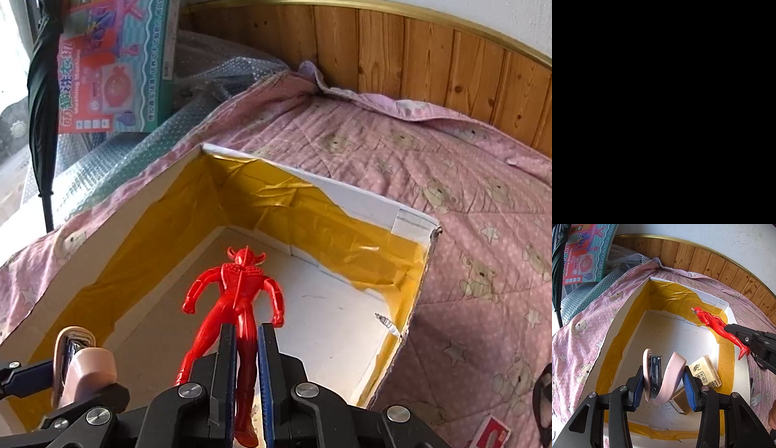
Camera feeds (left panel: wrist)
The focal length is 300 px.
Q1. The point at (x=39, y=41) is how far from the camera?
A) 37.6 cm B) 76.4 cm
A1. A) 37.6 cm

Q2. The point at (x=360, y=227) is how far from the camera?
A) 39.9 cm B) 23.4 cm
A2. B) 23.4 cm

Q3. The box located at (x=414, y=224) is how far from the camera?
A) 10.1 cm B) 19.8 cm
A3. B) 19.8 cm

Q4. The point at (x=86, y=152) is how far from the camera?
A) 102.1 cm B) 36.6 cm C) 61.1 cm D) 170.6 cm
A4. C) 61.1 cm

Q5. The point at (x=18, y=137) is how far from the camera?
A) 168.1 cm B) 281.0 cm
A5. B) 281.0 cm

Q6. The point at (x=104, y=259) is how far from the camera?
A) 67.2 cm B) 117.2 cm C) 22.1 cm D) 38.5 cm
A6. C) 22.1 cm

